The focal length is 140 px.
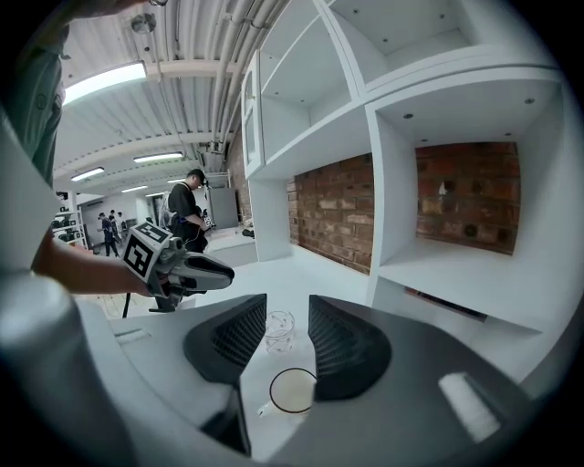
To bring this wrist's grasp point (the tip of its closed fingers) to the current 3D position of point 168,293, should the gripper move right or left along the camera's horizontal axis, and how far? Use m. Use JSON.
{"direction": "left", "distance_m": 0.207}

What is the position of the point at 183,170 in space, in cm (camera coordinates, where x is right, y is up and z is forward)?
(-363.3, 203.2, 394.7)

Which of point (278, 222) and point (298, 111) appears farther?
point (278, 222)

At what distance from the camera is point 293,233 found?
103.6 centimetres

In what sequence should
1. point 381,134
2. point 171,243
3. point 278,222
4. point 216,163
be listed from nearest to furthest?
1. point 381,134
2. point 171,243
3. point 278,222
4. point 216,163

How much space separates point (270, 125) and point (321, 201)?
43.7cm

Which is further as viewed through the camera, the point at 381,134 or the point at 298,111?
the point at 298,111

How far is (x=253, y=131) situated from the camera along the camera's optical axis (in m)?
0.582

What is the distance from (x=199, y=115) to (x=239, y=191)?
1.750m

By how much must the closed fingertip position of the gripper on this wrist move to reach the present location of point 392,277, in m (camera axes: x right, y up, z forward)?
(0.159, -0.019, 0.060)

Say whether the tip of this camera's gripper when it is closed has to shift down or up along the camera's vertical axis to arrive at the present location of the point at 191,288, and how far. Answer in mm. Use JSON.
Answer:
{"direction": "down", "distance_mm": 50}

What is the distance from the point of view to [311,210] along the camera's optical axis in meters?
0.804

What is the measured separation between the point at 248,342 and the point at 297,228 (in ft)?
2.979

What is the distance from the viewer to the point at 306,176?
2.578 feet

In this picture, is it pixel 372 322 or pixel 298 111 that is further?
pixel 298 111

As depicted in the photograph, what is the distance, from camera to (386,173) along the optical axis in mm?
160

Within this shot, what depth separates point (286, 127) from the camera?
0.513 metres

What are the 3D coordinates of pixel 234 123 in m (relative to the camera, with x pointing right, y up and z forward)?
(-0.941, 1.861, 2.022)

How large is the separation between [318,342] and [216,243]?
5.229 ft

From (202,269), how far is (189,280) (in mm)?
30

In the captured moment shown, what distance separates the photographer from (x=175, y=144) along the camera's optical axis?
2429 millimetres

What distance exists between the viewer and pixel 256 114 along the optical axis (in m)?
0.453

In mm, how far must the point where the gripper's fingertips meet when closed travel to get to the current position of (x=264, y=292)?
506

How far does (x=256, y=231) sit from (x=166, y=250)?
24.49 inches

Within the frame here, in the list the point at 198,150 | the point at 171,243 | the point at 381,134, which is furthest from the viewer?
the point at 198,150

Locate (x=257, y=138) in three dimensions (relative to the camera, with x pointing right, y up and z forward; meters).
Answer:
(-0.117, 0.349, 0.474)

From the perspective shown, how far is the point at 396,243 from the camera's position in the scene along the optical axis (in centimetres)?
20.8
